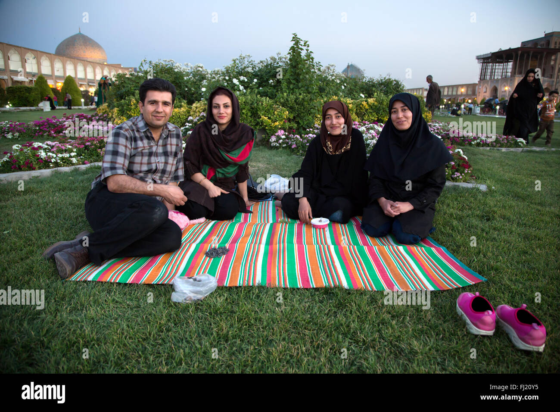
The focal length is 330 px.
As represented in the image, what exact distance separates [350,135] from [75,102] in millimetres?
28900

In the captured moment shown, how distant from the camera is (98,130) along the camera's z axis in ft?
22.2

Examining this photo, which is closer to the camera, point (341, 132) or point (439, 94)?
point (341, 132)

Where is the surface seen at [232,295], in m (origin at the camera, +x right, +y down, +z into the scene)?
(-0.29, 0.55, 2.04)

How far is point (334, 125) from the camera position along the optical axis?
3.19 metres

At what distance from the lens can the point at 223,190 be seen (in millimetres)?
3480

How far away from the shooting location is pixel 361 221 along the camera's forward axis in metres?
3.19

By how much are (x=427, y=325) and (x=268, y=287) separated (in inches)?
37.1

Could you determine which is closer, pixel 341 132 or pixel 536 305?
pixel 536 305

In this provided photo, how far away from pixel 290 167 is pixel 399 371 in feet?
13.9

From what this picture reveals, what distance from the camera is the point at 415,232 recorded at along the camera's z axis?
2.81 m

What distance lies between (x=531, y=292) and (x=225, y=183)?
2714 millimetres

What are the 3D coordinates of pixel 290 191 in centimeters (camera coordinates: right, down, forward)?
(12, -17, 386)

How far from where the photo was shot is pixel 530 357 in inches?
61.6

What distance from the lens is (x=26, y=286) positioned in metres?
2.06

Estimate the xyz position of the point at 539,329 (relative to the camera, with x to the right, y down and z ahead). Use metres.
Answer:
(1.21, 0.57, 1.55)

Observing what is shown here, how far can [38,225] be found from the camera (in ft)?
9.76

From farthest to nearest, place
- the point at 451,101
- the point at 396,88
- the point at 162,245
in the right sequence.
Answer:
the point at 451,101
the point at 396,88
the point at 162,245

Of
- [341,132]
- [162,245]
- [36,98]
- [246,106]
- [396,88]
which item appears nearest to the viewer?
[162,245]

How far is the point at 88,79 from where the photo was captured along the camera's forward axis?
4509 cm

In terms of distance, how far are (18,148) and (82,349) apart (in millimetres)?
4868

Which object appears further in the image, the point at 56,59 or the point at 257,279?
the point at 56,59
